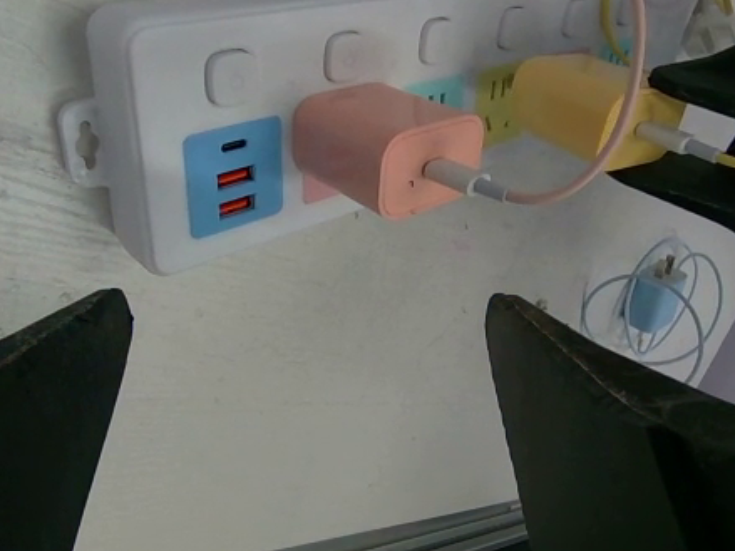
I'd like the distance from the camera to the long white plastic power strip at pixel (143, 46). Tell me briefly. Roughly 162 millimetres.
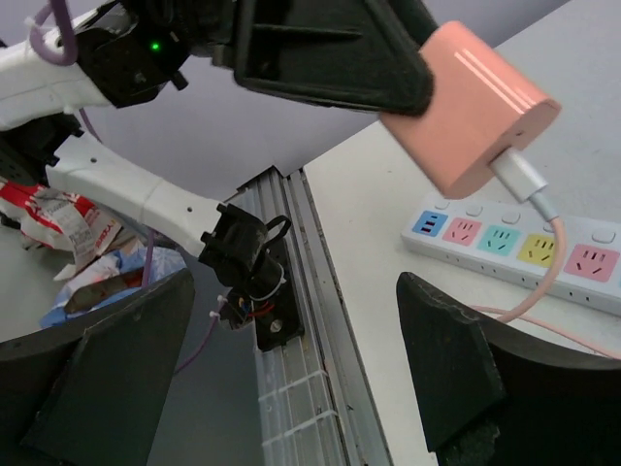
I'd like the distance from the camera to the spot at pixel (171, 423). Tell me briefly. Roughly 522 millimetres.
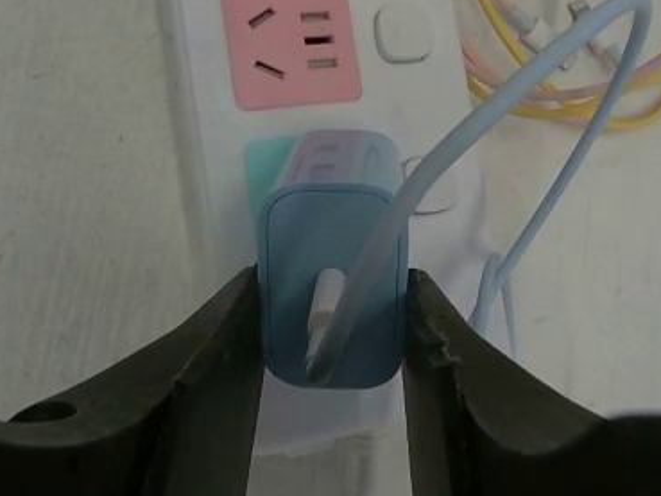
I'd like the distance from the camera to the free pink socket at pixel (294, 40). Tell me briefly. Roughly 175 millimetres.
